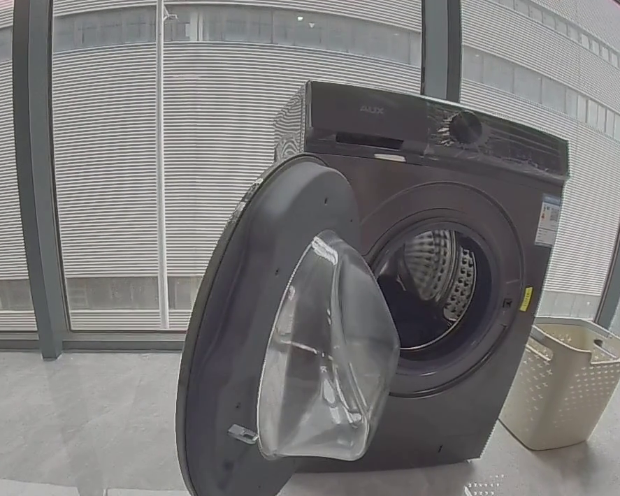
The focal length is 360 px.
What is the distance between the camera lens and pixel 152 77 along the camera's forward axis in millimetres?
1190

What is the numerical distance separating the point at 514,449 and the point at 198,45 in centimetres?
168.0

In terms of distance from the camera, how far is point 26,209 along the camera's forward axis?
3.299 feet

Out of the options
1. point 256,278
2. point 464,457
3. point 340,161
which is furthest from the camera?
point 464,457

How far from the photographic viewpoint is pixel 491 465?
0.890 meters

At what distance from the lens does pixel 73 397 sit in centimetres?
90.5

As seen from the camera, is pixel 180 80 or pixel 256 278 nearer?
pixel 256 278

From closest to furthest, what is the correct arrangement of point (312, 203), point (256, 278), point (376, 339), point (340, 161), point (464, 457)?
point (256, 278)
point (312, 203)
point (376, 339)
point (340, 161)
point (464, 457)

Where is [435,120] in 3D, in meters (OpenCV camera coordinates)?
(0.228, -0.230, 0.658)

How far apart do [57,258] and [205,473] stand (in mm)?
1261

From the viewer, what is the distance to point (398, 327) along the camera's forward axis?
866 millimetres

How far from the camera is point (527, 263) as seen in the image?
2.539ft

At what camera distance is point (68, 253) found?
121.1 centimetres

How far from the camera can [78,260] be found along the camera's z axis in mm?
1227

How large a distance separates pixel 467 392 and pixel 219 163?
1.078 m

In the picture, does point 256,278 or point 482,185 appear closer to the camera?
point 256,278

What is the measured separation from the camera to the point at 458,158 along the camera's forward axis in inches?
26.80

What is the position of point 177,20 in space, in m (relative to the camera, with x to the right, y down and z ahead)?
(-0.416, -0.839, 1.174)

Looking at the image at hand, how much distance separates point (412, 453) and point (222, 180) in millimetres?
1082

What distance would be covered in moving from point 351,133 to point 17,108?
3.572 ft

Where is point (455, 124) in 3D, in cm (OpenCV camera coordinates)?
(26.7, -22.7, 66.5)

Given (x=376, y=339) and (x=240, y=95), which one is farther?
(x=240, y=95)

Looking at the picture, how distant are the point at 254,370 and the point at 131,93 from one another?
4.098 feet
